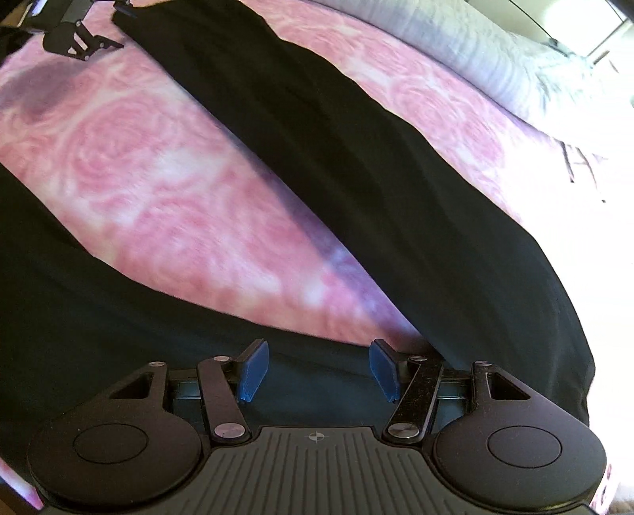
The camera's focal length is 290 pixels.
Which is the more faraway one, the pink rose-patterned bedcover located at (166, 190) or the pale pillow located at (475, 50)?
pale pillow
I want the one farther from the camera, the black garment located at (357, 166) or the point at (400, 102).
point at (400, 102)
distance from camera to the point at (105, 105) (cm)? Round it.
19
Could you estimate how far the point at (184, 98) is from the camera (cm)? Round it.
22
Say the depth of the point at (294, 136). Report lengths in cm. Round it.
24
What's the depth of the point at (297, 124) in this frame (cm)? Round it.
24
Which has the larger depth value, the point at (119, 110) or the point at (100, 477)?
point at (119, 110)
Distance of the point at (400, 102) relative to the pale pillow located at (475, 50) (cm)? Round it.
37
